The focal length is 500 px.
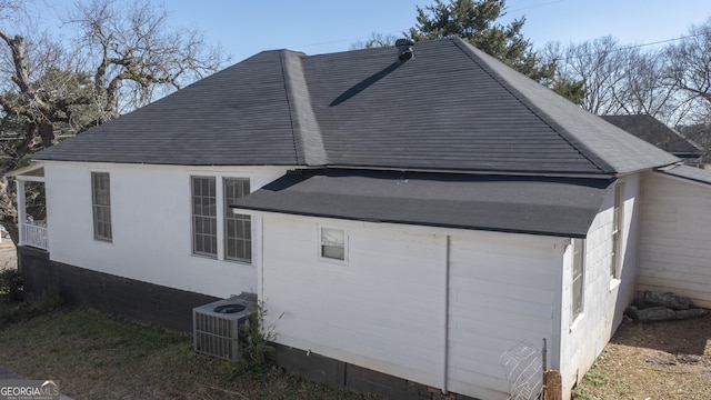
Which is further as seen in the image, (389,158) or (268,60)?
(268,60)

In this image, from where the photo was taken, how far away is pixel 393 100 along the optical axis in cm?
1003

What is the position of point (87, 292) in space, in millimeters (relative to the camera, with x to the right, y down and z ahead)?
(-6712, 2321, 12461)

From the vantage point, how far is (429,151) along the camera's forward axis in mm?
8078

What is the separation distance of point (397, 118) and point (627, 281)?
5.44m

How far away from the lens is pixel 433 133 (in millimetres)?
8500

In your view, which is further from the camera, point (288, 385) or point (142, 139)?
point (142, 139)

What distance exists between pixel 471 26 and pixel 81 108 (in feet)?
68.1

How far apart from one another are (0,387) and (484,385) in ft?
26.0

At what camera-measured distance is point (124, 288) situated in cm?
1149

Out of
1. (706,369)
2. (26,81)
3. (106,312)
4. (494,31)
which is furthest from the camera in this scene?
(494,31)

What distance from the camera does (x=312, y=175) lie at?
28.0 ft

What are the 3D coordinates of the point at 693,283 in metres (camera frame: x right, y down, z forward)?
(6.69, 1.66, 9.85)

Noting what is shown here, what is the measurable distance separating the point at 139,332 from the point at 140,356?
1.41 metres

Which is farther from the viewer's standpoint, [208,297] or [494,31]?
[494,31]

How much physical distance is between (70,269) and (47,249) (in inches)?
56.6

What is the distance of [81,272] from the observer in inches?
493

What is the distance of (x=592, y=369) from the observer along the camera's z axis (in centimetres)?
740

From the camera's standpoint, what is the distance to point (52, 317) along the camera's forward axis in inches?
485

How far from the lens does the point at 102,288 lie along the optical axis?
12.0 metres

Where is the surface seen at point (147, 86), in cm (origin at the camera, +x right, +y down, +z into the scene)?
(-881, -481, 2106)

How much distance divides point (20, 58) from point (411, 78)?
15.5 meters

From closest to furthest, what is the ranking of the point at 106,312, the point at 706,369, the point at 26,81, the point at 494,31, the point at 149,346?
the point at 706,369 → the point at 149,346 → the point at 106,312 → the point at 26,81 → the point at 494,31
